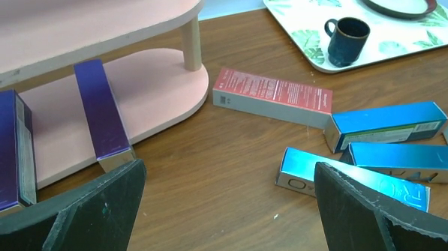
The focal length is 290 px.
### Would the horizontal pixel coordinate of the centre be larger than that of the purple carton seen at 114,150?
yes

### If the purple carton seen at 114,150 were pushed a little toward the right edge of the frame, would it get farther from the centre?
no

